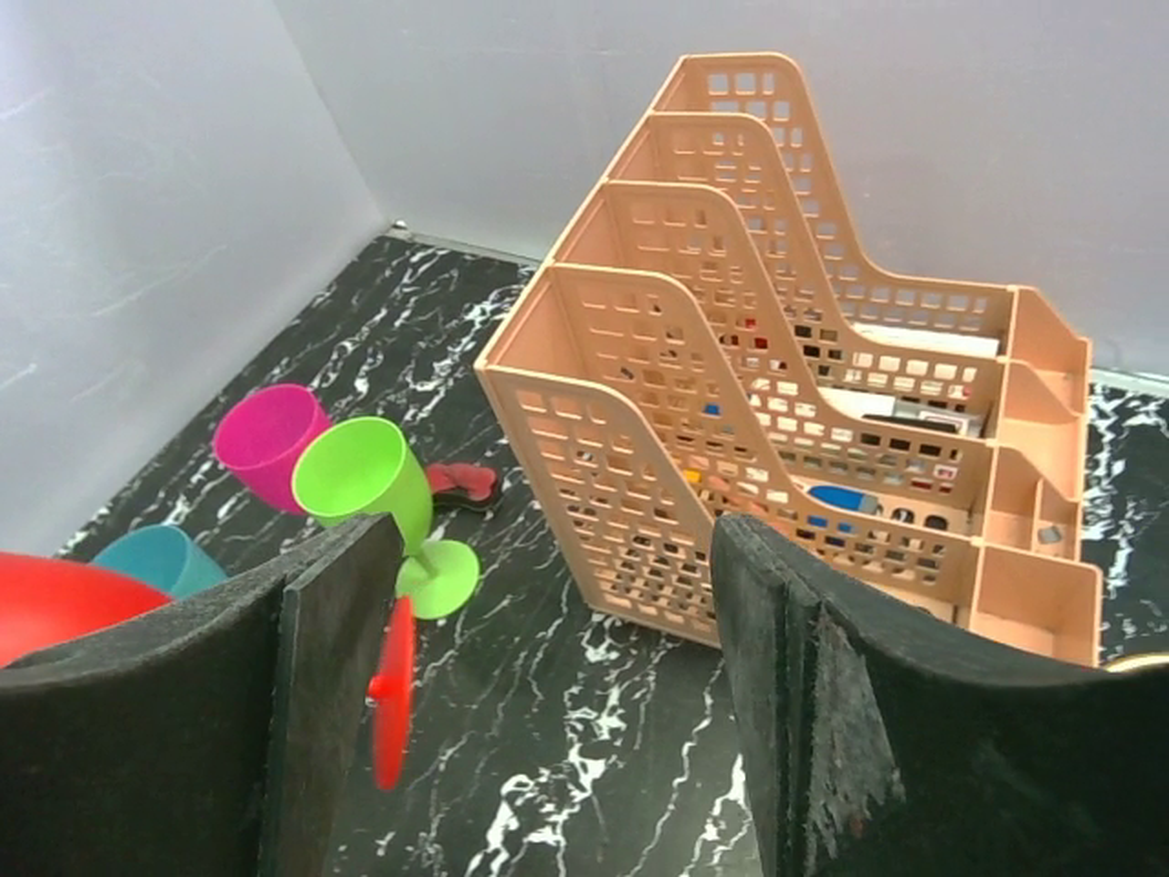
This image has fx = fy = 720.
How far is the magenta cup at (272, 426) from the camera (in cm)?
56.8
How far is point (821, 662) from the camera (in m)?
0.095
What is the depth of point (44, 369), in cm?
71.4
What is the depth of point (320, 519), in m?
0.473
